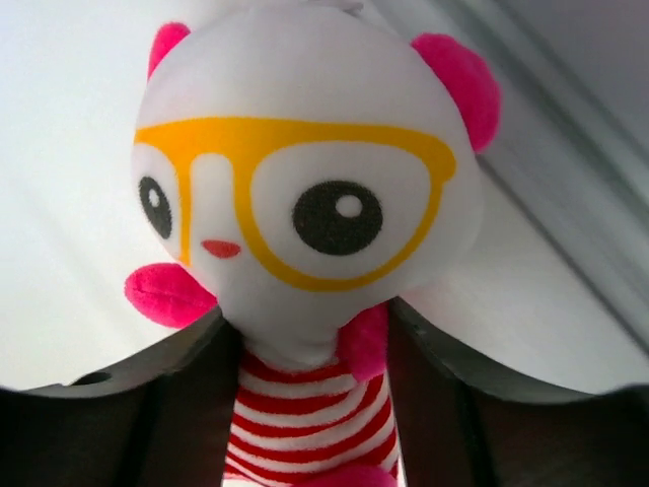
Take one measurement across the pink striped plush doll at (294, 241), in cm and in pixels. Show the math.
Real size ≈ 8.6 cm
Opposite edges: (146, 215), (446, 268)
Size in the image = √((446 - 146)² + (268 - 215)²) = 305 px
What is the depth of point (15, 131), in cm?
24.0
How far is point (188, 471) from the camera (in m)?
0.088
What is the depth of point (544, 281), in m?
0.151
